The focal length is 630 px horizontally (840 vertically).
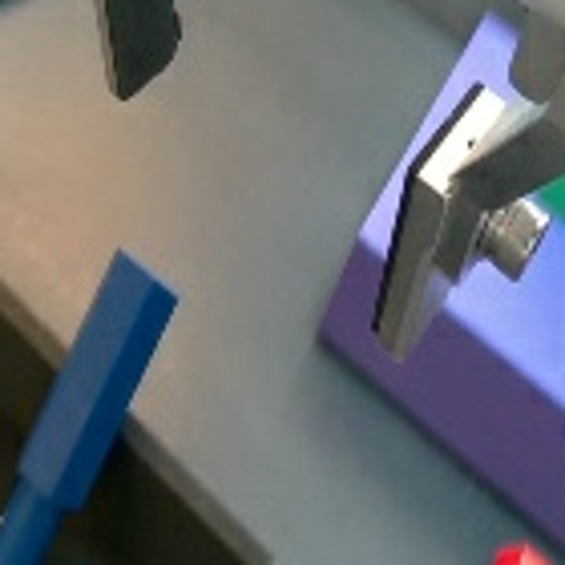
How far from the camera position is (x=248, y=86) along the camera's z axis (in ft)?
1.31

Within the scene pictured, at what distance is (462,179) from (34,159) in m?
0.25

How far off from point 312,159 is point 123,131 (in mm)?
114

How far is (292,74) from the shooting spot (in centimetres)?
42.5

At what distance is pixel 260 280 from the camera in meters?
0.31

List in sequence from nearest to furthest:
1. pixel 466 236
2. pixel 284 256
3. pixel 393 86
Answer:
pixel 466 236, pixel 284 256, pixel 393 86

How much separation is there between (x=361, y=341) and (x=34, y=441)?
162 mm

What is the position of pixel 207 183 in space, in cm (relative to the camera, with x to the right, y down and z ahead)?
(-4.0, -4.0, 33.8)

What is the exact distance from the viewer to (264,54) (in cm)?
42.6

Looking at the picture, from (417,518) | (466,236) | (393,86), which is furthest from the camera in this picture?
(393,86)

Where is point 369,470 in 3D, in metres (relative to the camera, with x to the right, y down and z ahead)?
(0.037, 0.061, 0.276)

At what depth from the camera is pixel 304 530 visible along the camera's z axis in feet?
0.82

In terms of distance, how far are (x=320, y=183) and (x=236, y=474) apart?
0.16 metres

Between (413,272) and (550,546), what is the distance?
211 mm

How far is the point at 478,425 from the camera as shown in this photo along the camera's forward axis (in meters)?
0.28

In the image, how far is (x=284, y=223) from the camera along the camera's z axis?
1.123ft

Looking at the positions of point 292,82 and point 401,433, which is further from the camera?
point 292,82

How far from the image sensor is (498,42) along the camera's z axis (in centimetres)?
42.3

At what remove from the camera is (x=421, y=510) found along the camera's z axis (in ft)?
0.90

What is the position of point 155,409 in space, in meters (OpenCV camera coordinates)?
(-0.052, 0.039, 0.254)

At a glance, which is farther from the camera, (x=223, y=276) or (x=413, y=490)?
(x=223, y=276)

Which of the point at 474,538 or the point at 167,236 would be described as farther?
the point at 167,236

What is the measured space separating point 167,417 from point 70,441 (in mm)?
87
